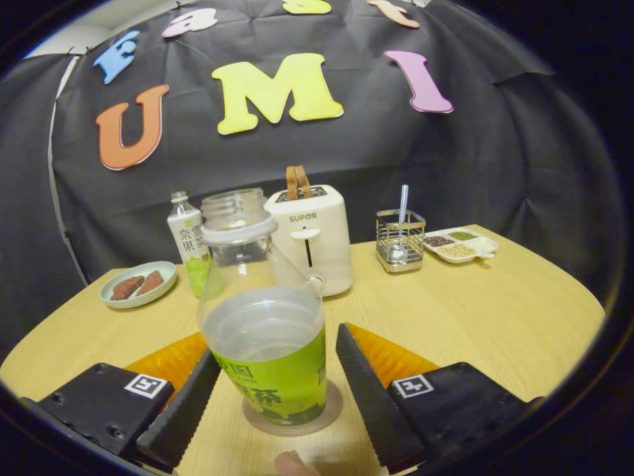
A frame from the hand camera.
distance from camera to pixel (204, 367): 8.9 centimetres
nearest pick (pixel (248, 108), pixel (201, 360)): Pixel (201, 360)
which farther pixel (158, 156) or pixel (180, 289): Pixel (158, 156)
